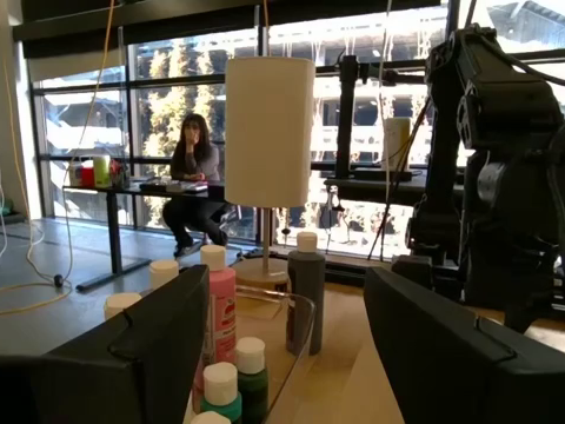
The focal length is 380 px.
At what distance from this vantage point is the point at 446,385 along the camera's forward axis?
7.1 cm

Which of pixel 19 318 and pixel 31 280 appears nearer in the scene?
pixel 19 318

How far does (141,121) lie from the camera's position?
12.614ft

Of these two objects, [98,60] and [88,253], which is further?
[98,60]

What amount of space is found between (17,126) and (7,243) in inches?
55.92

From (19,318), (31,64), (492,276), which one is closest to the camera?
(492,276)

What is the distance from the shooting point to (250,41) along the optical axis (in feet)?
11.064

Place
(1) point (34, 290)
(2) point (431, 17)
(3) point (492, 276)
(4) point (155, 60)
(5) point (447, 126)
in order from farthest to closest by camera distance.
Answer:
1. (4) point (155, 60)
2. (2) point (431, 17)
3. (1) point (34, 290)
4. (5) point (447, 126)
5. (3) point (492, 276)

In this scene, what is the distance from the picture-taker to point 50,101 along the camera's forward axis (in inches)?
163.68

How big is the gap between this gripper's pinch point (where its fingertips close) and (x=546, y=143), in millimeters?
295

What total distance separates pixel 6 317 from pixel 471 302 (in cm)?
270.1

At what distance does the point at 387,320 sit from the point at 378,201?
3.701ft

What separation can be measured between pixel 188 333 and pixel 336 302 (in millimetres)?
628

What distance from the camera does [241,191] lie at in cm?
66.7

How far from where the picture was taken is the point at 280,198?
2.148ft

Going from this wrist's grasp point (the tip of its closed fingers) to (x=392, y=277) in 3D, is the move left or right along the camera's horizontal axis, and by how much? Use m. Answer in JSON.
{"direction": "right", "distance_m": 0.027}

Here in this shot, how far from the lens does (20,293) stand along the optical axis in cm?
252.8

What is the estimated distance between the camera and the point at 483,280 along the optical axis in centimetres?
34.6

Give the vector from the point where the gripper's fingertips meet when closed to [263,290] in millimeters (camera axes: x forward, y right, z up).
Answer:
(564, -36, -118)

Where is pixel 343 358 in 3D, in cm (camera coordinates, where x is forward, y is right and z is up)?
(51.1, 7.9, -19.5)

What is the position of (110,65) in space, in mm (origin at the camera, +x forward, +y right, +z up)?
(3814, -1792, 1524)

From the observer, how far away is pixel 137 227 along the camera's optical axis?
162.51 inches

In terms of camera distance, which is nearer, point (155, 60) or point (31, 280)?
point (31, 280)

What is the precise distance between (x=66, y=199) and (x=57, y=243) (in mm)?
769

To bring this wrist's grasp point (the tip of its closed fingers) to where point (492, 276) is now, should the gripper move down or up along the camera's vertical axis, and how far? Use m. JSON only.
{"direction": "down", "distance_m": 0.035}

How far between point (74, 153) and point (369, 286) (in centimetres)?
475.5

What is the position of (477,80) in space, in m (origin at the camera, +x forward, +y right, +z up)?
(0.392, 0.191, 0.129)
